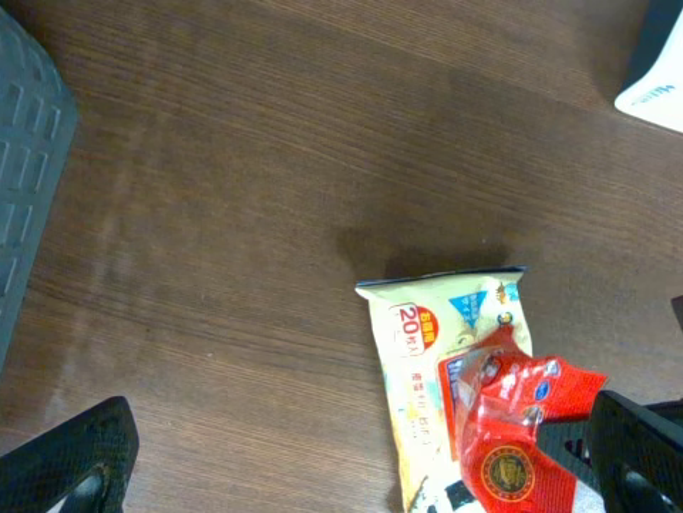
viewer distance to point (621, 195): 38cm
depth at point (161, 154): 37cm
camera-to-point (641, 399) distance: 39cm
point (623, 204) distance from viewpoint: 38cm
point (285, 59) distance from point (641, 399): 42cm
